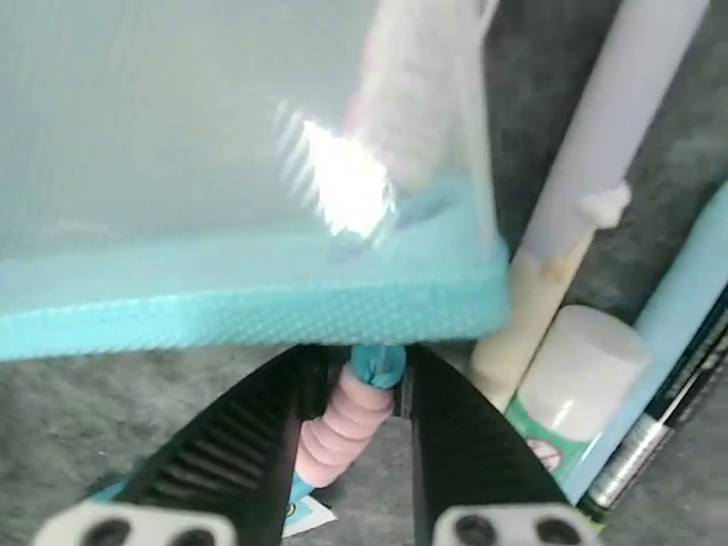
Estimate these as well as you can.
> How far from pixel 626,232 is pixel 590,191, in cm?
2.1
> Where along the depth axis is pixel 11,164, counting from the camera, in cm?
9.9
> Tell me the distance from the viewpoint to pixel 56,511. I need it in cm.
15.0
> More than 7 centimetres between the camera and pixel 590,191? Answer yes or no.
Yes.
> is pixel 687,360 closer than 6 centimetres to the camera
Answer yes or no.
No.
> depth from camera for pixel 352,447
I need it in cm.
12.3
